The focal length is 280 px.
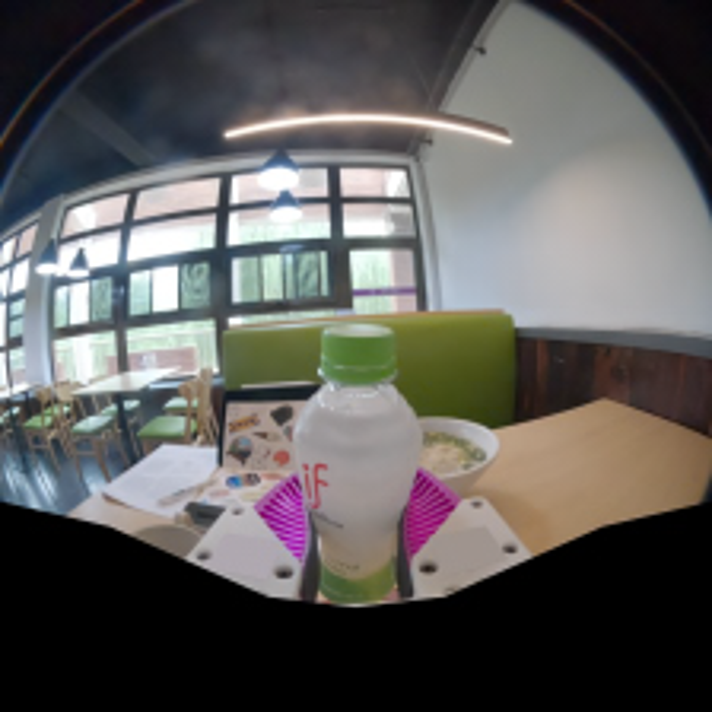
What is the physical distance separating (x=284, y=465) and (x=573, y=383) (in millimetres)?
996

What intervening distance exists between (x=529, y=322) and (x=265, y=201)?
2914 millimetres

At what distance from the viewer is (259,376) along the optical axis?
1.09m

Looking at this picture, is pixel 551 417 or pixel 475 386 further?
pixel 475 386

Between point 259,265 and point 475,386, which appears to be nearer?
point 475,386

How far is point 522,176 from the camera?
1.06 meters

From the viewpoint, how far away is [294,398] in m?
0.56

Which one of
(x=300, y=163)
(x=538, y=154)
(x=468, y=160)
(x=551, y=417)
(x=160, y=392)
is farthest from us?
(x=300, y=163)

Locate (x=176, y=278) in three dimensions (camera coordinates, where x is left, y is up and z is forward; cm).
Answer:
(203.6, 87.0, 258.1)

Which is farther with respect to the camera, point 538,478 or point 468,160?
point 468,160

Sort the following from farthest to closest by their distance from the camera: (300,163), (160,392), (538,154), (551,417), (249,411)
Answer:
(300,163) → (160,392) → (538,154) → (551,417) → (249,411)

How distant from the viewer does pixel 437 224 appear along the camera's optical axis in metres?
2.51

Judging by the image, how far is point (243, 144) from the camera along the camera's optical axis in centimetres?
232.9

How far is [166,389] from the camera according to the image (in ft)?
8.03

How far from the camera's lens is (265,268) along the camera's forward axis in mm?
2830

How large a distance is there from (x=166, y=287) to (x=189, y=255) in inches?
17.52

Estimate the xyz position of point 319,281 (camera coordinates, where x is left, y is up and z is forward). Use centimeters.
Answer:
(40.3, 80.6, 295.9)

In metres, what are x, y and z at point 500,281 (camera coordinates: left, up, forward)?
(-0.923, 0.471, 1.569)

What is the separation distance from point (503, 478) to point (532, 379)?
0.88m

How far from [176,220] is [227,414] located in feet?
10.57

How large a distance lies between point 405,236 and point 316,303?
4.273 feet

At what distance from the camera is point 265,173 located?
1.54 meters

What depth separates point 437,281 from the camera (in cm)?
277.7
